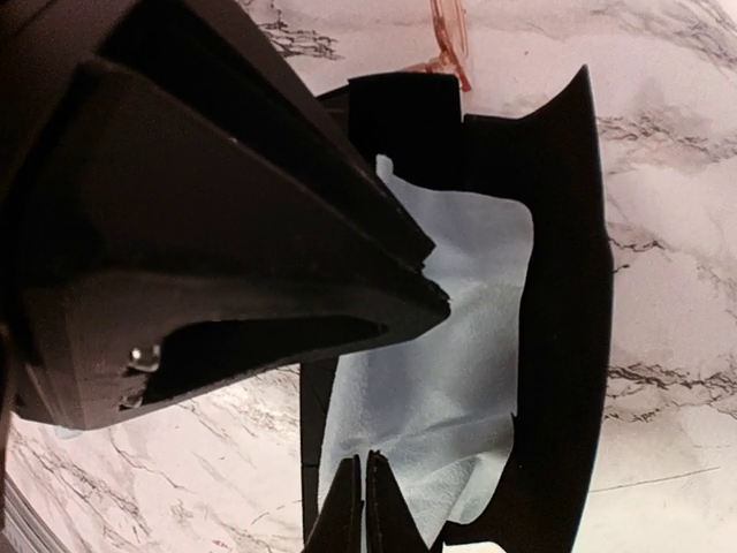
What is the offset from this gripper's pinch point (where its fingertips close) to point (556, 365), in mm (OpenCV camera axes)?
(63, -22, 23)

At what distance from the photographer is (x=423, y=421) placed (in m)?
0.118

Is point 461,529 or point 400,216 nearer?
point 400,216

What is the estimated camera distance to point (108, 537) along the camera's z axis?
188mm

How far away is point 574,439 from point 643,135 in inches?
4.55

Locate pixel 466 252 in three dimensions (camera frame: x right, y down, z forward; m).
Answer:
(0.034, -0.006, 0.121)

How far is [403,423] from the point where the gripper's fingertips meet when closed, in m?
0.027

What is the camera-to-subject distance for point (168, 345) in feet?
0.231

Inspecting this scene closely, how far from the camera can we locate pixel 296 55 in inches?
6.20

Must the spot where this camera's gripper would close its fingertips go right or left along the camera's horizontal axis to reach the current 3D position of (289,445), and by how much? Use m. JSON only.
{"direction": "left", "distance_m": 0.030}

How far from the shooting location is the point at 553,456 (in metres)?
0.115

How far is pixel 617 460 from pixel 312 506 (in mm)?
127

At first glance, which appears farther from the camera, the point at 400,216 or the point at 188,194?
the point at 400,216

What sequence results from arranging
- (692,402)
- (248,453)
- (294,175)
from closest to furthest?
(294,175) → (692,402) → (248,453)

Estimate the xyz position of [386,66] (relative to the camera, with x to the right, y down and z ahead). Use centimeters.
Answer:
(1.1, -8.4, 14.7)

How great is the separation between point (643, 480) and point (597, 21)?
19.0cm

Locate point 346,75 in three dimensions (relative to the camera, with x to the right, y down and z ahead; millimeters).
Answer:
(-5, -82, 151)

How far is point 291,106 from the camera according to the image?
0.057 metres

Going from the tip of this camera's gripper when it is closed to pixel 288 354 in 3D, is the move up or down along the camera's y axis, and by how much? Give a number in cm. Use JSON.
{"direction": "up", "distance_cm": 3.6}

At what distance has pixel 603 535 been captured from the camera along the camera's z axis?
0.118 metres

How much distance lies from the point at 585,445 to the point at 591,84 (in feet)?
0.440

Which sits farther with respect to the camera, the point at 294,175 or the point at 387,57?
the point at 387,57

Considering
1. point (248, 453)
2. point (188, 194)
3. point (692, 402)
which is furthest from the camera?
point (248, 453)

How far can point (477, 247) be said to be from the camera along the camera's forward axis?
121mm

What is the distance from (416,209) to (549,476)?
0.104 metres

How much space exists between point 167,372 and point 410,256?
0.058m

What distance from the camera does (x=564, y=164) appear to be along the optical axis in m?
0.119
